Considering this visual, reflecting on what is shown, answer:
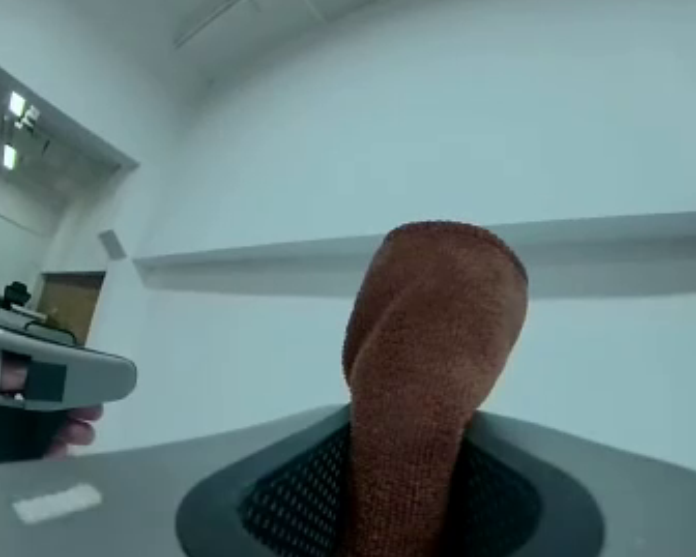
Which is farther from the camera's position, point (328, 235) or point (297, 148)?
point (297, 148)

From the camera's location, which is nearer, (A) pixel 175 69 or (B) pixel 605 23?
(B) pixel 605 23

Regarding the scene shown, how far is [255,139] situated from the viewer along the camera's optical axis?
139.4cm

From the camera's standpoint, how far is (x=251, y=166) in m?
1.319

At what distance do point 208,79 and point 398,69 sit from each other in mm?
1885

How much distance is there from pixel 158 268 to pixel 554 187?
201.3 centimetres

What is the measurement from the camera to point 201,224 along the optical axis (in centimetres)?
137.7

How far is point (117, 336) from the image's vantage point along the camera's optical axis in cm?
168.6

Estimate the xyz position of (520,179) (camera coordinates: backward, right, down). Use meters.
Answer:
(-0.660, 0.415, -0.242)

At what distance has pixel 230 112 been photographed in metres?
1.691

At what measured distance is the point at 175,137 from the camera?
2.023m

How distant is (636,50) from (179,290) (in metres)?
2.190

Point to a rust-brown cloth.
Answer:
(417,460)

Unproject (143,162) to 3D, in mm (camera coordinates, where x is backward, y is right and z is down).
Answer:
(-1866, -1370, -731)

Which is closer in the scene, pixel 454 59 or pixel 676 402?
pixel 676 402

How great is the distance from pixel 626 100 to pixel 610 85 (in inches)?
2.86

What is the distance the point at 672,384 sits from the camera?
46.4 centimetres

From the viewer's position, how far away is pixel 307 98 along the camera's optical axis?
1297mm
